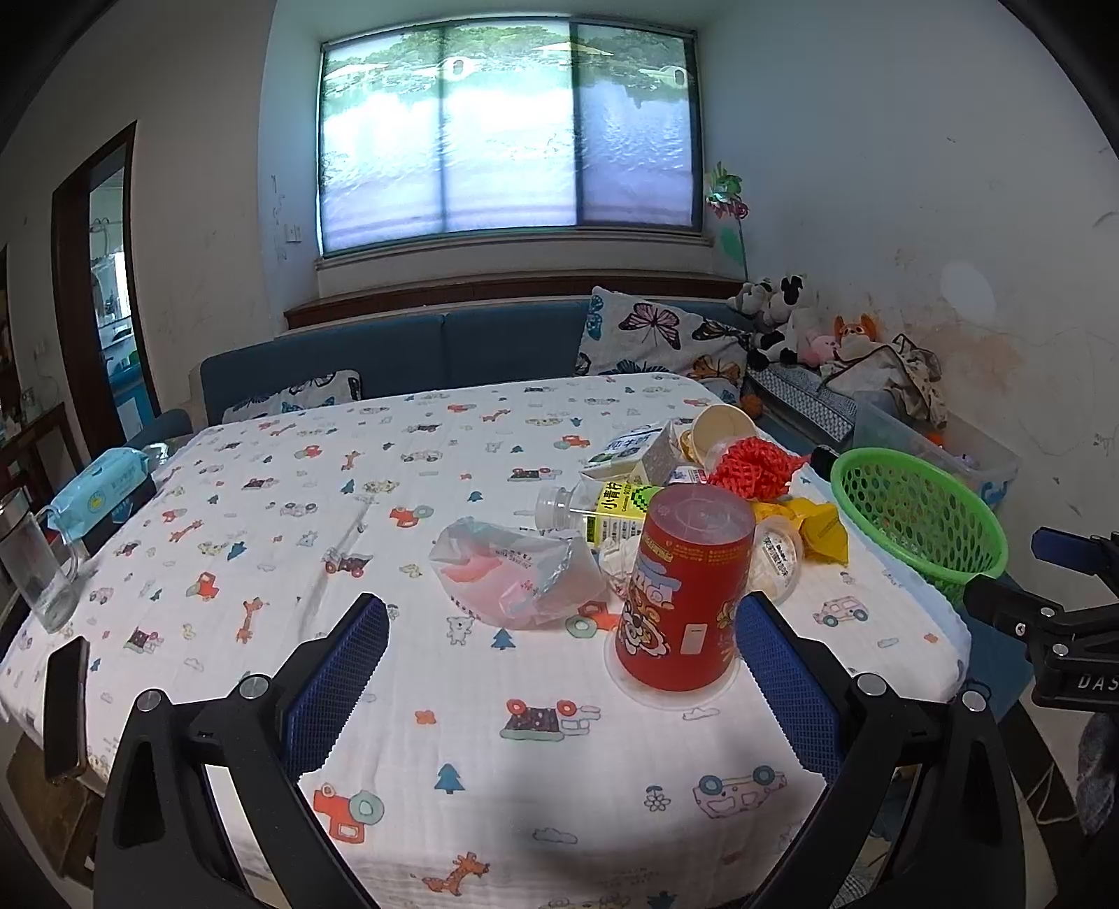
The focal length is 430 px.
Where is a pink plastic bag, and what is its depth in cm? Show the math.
Position in the image: (515, 579)
Opposite edges: (510, 627), (523, 533)
Size in the image = √((523 - 510)² + (627 - 533)²) = 95 px
True size ≈ 6.7 cm
Depth = focal length × true size / size in the image = 430 × 6.7 / 95 = 30.3 cm
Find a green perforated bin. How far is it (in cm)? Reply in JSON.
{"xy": [918, 512], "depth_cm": 47.0}
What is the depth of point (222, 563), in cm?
33.3
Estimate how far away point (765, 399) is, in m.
1.399
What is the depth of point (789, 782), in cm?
17.0
